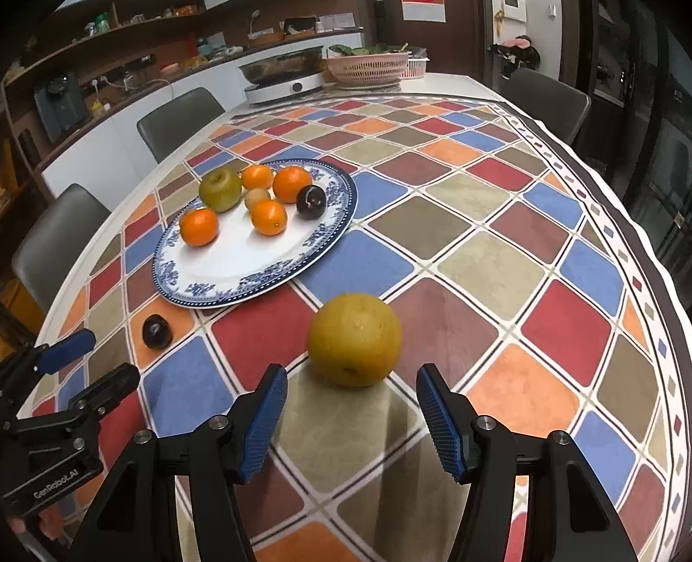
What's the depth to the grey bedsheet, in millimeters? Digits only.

no grey bedsheet in view

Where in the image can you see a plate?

x=223, y=273

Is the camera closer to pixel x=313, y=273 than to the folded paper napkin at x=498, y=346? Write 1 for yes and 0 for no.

folded paper napkin not visible

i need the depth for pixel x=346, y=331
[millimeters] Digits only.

120

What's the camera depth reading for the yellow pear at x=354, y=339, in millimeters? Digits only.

118

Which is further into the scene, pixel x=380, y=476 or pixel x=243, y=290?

pixel x=243, y=290

